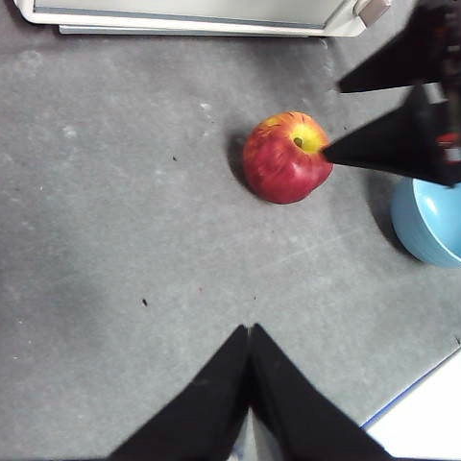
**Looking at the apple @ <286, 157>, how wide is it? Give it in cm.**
About 7.9 centimeters across.

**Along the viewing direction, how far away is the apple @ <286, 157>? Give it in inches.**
The camera is 13.9 inches from the apple @ <286, 157>.

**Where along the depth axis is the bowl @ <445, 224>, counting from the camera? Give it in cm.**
It's about 49.0 centimeters away.

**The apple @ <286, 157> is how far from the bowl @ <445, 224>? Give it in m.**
0.239 meters or so.

